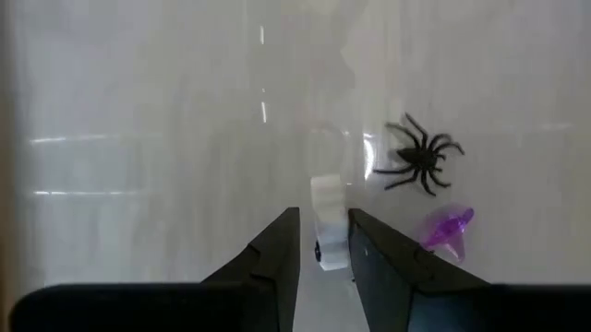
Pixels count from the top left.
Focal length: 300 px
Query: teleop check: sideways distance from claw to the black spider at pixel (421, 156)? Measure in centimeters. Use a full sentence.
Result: Relative to the jaws, the side-to-side position of the black spider at pixel (421, 156) is 3.8 centimeters to the right.
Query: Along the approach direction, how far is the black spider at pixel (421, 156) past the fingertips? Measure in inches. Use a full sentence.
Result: Projected onto the approach axis, the distance from the fingertips to the black spider at pixel (421, 156) comes to 0.6 inches.
